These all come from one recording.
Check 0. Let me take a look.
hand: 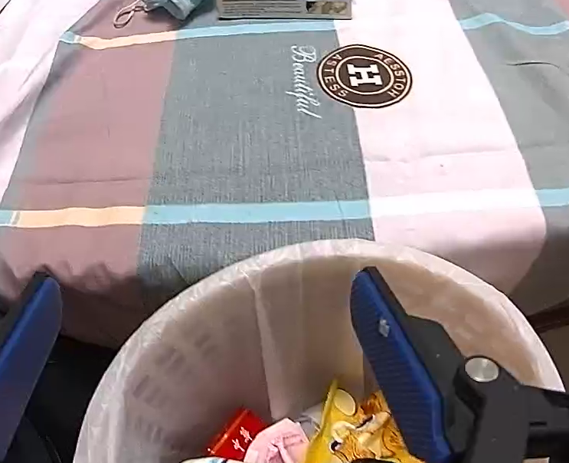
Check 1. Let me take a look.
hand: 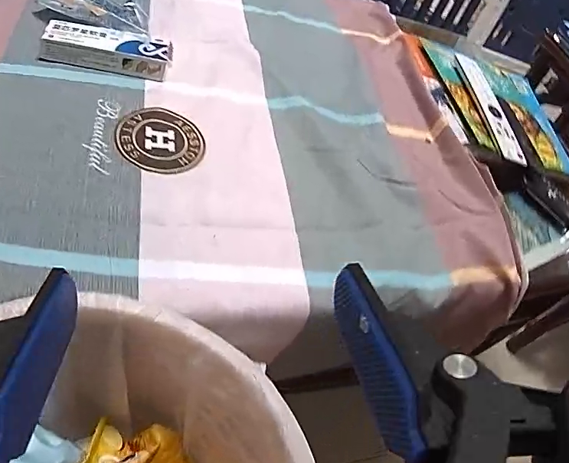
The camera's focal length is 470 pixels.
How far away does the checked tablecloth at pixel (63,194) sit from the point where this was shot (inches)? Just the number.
13.4
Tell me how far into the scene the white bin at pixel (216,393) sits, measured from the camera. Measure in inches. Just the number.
12.9
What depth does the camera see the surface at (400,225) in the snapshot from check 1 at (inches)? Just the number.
17.7
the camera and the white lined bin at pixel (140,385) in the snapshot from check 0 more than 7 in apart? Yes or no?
yes
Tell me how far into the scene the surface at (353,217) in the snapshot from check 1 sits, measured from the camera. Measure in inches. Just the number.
17.2
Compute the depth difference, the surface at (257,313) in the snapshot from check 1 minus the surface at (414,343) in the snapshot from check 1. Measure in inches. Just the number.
10.1
